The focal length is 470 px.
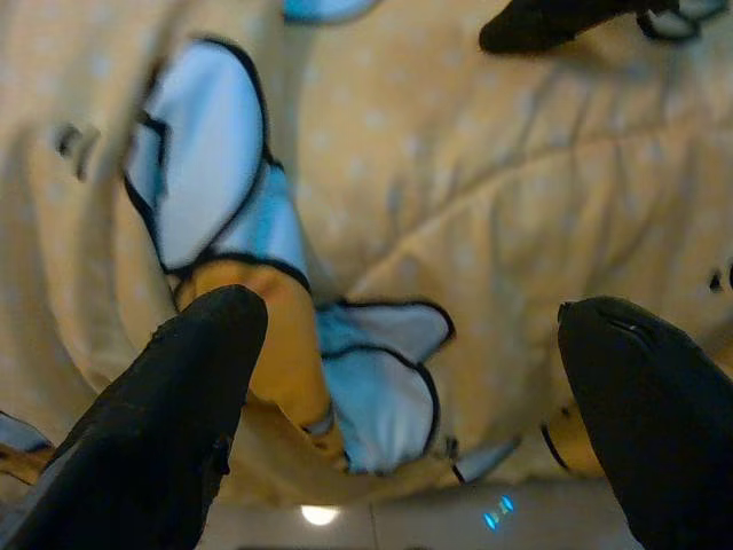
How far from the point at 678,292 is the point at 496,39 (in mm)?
179

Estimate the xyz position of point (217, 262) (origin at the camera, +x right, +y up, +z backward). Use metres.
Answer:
(-0.073, 0.005, -0.225)

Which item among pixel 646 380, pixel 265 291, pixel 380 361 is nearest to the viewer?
pixel 646 380

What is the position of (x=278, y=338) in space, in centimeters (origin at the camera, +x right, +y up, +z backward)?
(-4.5, -3.2, -23.3)

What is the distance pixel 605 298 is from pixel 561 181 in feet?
0.53

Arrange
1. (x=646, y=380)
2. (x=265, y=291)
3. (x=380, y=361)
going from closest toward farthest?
(x=646, y=380) < (x=265, y=291) < (x=380, y=361)

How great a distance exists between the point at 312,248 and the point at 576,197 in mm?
138

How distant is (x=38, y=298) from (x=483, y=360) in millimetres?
251

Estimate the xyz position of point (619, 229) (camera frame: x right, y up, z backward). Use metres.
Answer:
(0.133, 0.024, -0.246)

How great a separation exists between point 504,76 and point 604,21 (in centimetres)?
4.9

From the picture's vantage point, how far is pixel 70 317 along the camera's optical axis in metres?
0.25

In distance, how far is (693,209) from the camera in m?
0.24

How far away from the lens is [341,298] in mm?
258

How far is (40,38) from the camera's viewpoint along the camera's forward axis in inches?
10.12

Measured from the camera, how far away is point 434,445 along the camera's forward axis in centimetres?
31.4

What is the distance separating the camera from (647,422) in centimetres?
7.1

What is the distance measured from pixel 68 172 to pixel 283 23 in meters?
0.14

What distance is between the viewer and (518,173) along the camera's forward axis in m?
0.23

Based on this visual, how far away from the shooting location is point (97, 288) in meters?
0.24

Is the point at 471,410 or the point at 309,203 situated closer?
the point at 309,203

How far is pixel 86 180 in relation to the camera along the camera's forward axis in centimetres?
22.7

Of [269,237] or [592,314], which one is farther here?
[269,237]

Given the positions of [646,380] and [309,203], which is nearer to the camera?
[646,380]
